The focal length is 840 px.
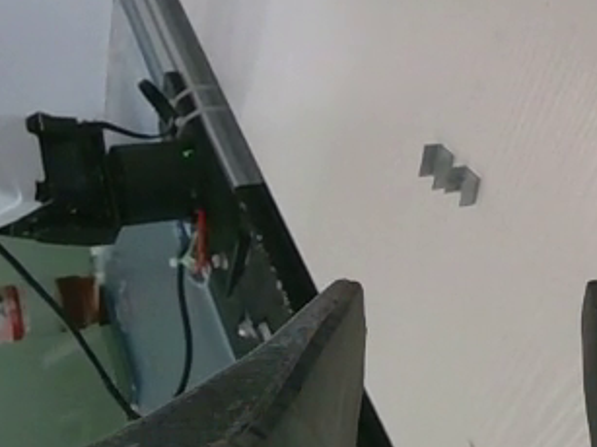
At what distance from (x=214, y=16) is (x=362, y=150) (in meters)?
0.243

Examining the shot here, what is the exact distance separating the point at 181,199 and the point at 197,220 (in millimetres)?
25

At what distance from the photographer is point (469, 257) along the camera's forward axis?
0.362 meters

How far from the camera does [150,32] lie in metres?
0.793

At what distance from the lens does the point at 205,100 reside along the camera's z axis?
67.3 cm

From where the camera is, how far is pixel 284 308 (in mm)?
566

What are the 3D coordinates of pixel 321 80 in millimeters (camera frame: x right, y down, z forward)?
(15, -81, 480)

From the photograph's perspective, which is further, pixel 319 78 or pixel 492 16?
pixel 319 78

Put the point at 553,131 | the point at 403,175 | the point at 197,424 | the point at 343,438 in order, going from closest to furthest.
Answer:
the point at 197,424 → the point at 343,438 → the point at 553,131 → the point at 403,175

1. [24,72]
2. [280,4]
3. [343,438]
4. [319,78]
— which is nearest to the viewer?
[343,438]

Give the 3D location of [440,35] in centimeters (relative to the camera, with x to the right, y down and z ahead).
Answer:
(6.2, -8.3, 36.2)

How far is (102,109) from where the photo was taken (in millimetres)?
1008

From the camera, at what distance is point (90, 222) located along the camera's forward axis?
2.080 feet

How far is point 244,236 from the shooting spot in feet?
2.000

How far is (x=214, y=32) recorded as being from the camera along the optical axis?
641mm

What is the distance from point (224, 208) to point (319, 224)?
14.6 centimetres

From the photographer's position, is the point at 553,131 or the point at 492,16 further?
the point at 492,16

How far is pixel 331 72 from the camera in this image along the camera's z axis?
468 mm

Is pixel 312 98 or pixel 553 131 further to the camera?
pixel 312 98

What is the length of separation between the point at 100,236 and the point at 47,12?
34.8cm

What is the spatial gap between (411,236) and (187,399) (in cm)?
31.5

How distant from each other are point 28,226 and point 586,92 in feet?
1.432

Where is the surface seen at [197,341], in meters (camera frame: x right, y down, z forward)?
(-0.082, 0.102, 0.765)
